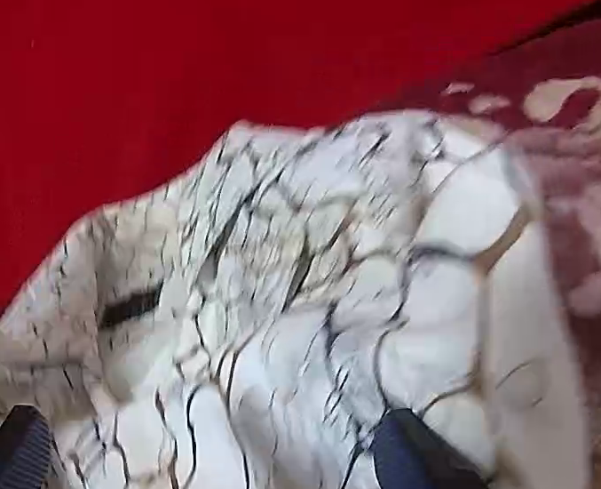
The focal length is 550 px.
- Quick check: how far is the spot at pixel (96,89) from the spot at pixel (318,137) (cm)?
- 36.1 centimetres
- How far does the camera sit from the spot at pixel (318,137) (cm)?
- 23.2 centimetres
- Out of the spot at pixel (375,13) and the spot at pixel (319,176), which is closer in?
- the spot at pixel (319,176)
- Please report the distance between the lens and the spot at pixel (175,332). Report lengths in cm.
- 29.1 centimetres
- Work out how far the spot at pixel (96,89) is from the camera's viewpoint. Report lengths in cm.
- 50.4 centimetres
- How far would I have to move to get from the spot at pixel (319,176) to the spot at pixel (560,121) in a straight line (cm)?
- 13.7 centimetres
- Between the spot at pixel (351,157) and the spot at pixel (560,121), which is nearer the lens?
- the spot at pixel (351,157)
